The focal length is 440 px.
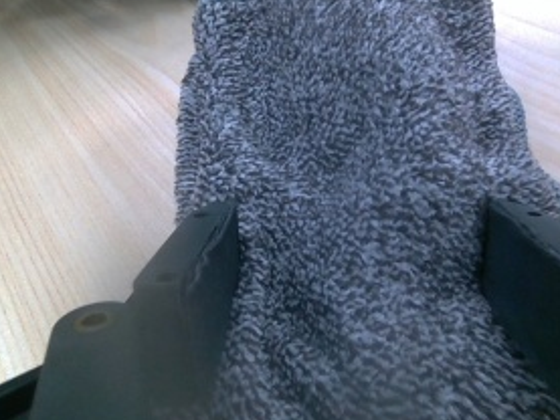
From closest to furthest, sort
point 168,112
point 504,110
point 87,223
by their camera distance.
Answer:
point 504,110, point 87,223, point 168,112

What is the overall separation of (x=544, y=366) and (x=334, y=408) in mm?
38

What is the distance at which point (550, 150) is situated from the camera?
5.11 inches

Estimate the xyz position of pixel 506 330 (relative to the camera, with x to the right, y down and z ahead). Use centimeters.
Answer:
(4.4, 2.4, 8.2)

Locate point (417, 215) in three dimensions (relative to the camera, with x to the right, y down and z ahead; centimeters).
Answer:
(2.8, 0.1, 8.8)

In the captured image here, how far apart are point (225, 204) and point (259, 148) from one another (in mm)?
22

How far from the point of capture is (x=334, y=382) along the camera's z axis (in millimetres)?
81

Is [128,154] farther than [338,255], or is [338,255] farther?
[128,154]

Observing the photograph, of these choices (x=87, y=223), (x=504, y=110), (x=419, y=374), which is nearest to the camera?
(x=419, y=374)

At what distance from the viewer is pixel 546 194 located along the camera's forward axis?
9.3 centimetres

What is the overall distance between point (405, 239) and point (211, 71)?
0.074 m

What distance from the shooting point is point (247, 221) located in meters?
0.099

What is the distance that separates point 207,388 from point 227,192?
43mm

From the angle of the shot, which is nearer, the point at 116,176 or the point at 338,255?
the point at 338,255

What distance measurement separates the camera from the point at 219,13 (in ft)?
0.435

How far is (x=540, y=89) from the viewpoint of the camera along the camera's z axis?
0.477 feet

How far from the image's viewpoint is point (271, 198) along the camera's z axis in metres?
0.100

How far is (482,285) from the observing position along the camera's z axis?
89 mm

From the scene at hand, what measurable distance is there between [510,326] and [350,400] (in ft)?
0.110

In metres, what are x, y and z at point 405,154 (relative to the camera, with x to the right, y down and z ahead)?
(0.027, -0.012, 0.092)

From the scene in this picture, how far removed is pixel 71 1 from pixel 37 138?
0.347ft

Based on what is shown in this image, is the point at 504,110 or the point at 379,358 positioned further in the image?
the point at 504,110

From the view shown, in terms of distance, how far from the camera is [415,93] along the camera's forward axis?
0.311 ft
